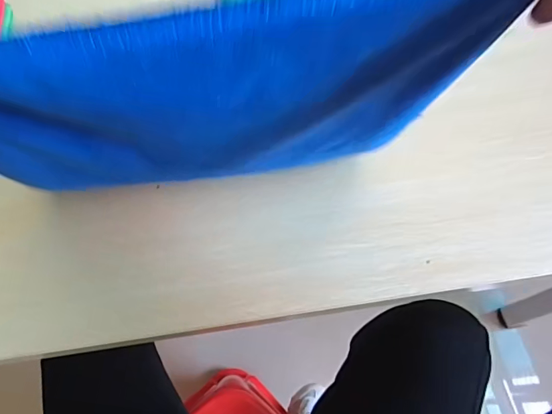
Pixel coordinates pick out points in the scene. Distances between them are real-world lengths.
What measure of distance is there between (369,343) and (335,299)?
236 mm

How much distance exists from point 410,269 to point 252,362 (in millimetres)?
754

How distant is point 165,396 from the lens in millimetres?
525

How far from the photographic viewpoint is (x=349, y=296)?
0.398 metres

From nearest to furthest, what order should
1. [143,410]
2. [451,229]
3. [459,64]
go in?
1. [459,64]
2. [451,229]
3. [143,410]

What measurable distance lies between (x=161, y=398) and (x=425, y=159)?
1.401ft

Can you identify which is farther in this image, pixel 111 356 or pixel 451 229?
pixel 111 356

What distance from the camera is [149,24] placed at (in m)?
0.181

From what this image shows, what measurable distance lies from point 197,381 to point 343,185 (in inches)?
31.92

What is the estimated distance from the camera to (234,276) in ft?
1.298

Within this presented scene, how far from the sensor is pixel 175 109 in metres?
0.220

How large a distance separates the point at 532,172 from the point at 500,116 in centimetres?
7.0

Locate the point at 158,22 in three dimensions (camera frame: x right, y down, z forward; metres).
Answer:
(-0.051, -0.077, 0.182)

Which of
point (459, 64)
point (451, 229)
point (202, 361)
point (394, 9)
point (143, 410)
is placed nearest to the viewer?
point (394, 9)

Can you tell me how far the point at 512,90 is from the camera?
0.500m

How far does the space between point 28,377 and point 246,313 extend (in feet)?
1.386

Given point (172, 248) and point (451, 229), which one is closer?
point (172, 248)

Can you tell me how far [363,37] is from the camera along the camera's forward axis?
0.212m

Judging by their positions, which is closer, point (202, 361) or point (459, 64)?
point (459, 64)

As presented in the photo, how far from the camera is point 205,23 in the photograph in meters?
0.187

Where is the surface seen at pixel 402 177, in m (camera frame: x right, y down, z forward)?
(0.124, -0.027, 0.479)

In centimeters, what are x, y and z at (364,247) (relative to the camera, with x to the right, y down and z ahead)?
(8.1, 4.2, 43.4)

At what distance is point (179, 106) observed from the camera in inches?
8.55
